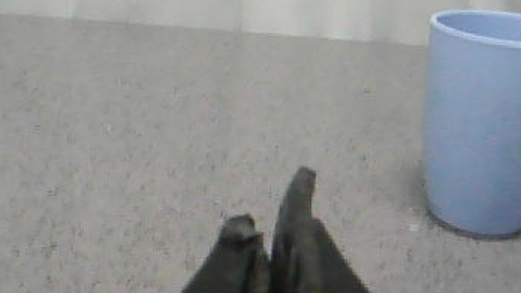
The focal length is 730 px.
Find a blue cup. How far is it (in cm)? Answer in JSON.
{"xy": [505, 69], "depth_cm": 34.5}
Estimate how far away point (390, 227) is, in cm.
39.2
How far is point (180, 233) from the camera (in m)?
0.368
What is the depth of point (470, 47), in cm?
35.0
